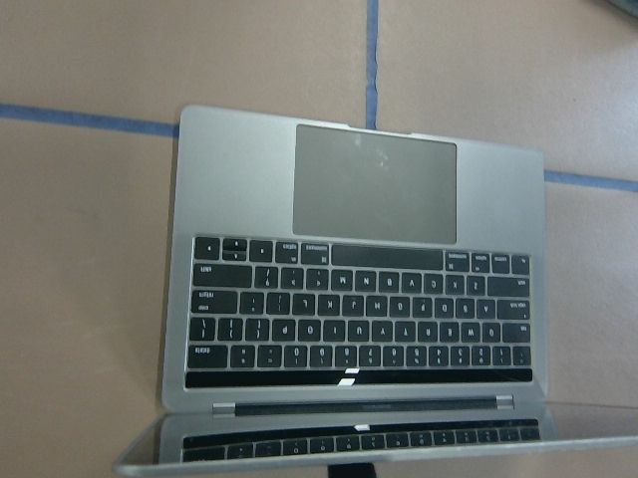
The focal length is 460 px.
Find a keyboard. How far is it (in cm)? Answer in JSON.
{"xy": [286, 313], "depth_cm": 33.7}
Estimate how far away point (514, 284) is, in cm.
38.7
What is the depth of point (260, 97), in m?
0.357
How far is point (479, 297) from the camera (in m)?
0.379
